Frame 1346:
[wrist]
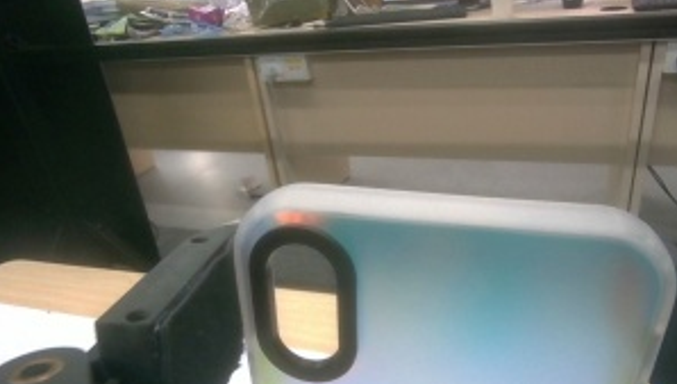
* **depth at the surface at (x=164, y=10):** 200 centimeters
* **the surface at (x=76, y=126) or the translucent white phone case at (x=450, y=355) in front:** the translucent white phone case at (x=450, y=355)
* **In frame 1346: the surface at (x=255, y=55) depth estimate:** 166 centimeters
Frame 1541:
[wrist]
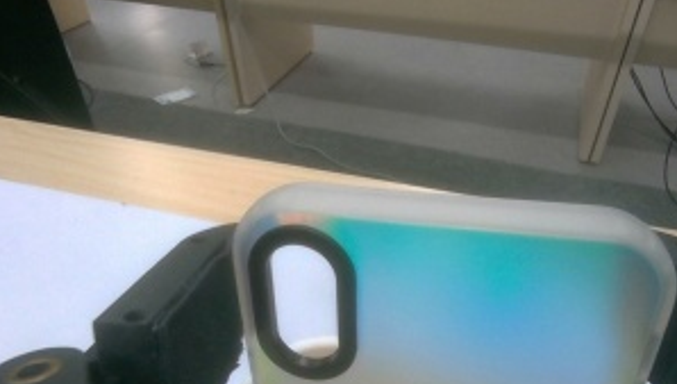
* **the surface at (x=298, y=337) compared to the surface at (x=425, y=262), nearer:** the surface at (x=425, y=262)
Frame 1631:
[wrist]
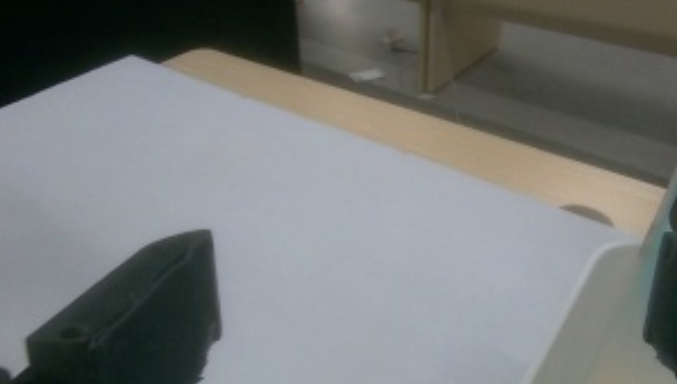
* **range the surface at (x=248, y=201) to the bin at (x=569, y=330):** 27 centimeters
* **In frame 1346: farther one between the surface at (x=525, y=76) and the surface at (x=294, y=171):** the surface at (x=294, y=171)
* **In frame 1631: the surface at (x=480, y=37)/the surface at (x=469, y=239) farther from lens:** the surface at (x=480, y=37)
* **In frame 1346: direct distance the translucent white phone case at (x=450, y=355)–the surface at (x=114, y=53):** 179 centimeters
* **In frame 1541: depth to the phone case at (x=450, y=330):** 8 centimeters
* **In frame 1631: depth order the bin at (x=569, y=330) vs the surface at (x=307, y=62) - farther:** the surface at (x=307, y=62)
